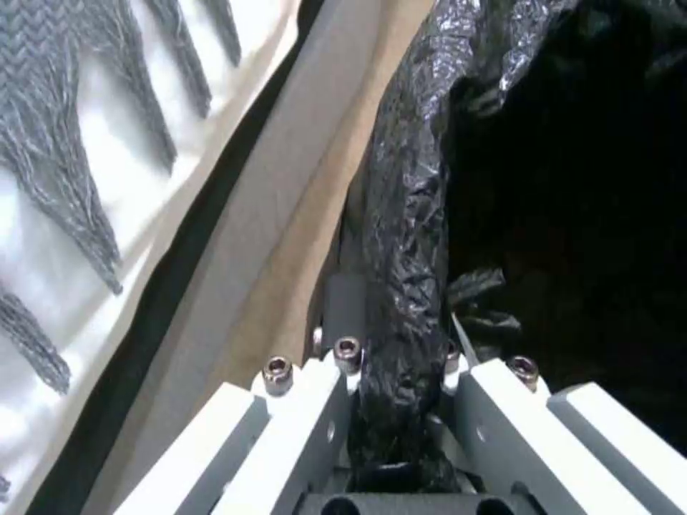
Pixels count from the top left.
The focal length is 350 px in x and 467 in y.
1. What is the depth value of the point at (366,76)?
33.6 inches or so.
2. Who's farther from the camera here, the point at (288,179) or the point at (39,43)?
Probably the point at (288,179).
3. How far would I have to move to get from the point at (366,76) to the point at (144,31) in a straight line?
I'd say 25.9 inches.
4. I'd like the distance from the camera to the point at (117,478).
It's roughly 17.4 inches from the lens.
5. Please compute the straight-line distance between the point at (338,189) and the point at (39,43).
Roughly 20.8 inches in a straight line.
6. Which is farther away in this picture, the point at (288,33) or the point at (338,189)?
It's the point at (338,189).
